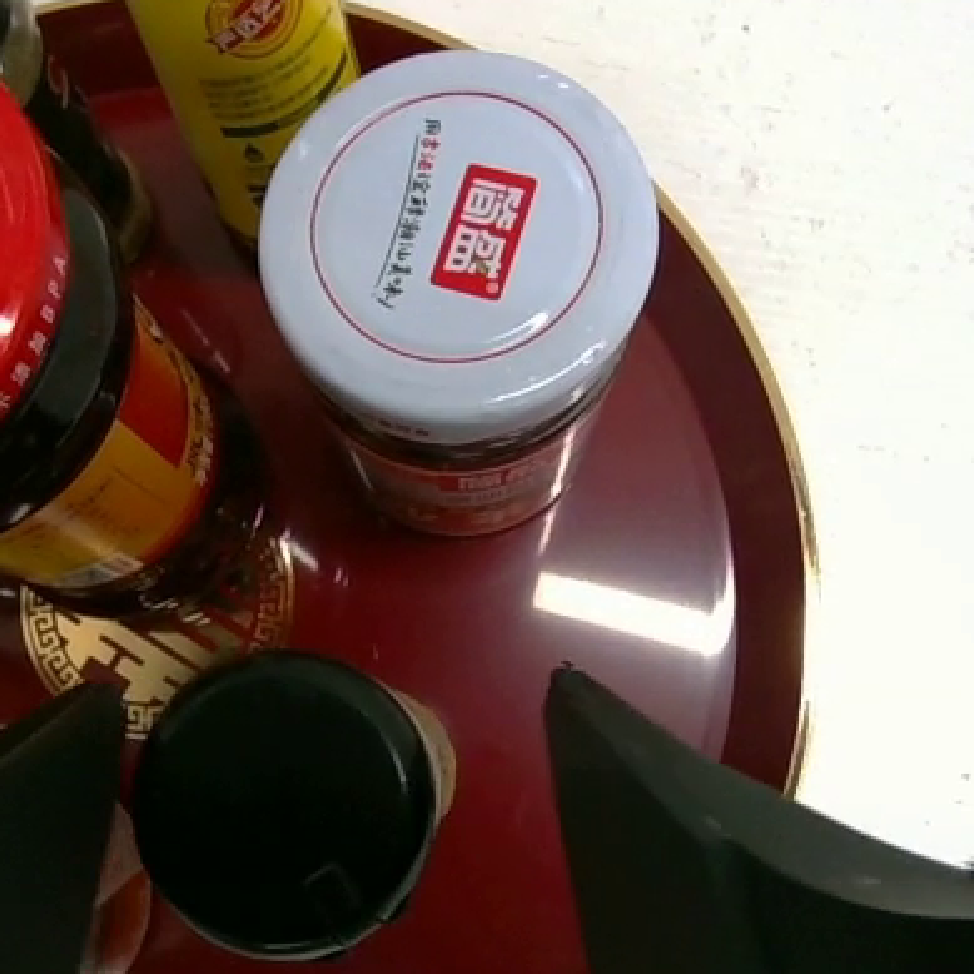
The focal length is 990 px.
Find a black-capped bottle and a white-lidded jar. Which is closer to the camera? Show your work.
Black-capped bottle: at (281, 802), depth ≈ 12.9 cm
White-lidded jar: at (459, 226), depth ≈ 15.0 cm
Comparison: 12.9 < 15.0
Answer: black-capped bottle
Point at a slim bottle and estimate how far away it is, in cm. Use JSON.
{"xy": [239, 38], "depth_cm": 17.1}
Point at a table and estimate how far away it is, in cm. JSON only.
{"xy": [962, 264], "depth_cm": 23.9}
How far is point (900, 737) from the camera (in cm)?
22.5
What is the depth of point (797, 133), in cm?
24.9
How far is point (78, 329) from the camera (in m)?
0.13
